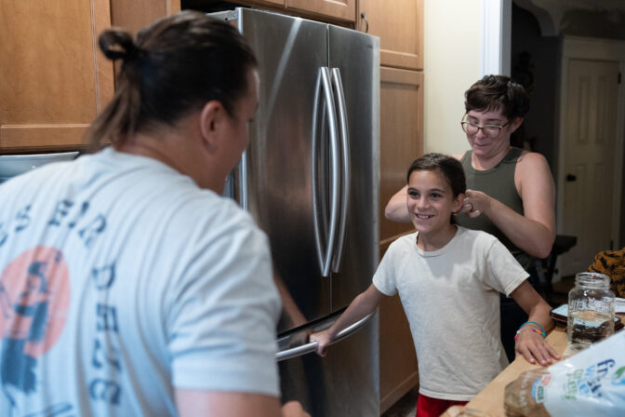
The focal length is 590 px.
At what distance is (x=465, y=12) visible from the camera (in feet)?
9.66

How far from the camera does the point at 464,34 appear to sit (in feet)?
9.73

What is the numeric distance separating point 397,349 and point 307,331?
104cm

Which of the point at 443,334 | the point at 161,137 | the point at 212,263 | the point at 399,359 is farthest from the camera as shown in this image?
the point at 399,359

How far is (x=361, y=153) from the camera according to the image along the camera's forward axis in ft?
7.50

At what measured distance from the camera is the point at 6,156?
4.87 ft

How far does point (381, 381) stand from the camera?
2809 mm

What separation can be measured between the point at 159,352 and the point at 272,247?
128 centimetres

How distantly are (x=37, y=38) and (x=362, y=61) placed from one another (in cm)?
116

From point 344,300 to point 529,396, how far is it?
1254 millimetres

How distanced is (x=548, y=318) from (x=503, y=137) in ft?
1.91

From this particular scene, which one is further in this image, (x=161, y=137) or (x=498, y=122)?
(x=498, y=122)

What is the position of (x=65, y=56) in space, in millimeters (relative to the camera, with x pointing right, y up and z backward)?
(-659, 406, -1575)

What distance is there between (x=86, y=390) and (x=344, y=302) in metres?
1.65

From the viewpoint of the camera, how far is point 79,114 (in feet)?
5.33

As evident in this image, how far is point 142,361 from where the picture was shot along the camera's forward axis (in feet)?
1.94

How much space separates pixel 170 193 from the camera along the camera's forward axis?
623 millimetres

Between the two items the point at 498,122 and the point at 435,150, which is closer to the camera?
the point at 498,122

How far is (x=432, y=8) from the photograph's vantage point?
3.05 meters

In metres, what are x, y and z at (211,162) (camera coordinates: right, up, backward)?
(-0.12, 0.06, -0.72)

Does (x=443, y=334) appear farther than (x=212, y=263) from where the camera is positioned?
Yes

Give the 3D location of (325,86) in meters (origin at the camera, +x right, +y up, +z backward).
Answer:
(0.04, 0.41, -1.98)

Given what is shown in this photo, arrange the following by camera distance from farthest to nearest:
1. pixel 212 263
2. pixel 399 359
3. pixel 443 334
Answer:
pixel 399 359, pixel 443 334, pixel 212 263
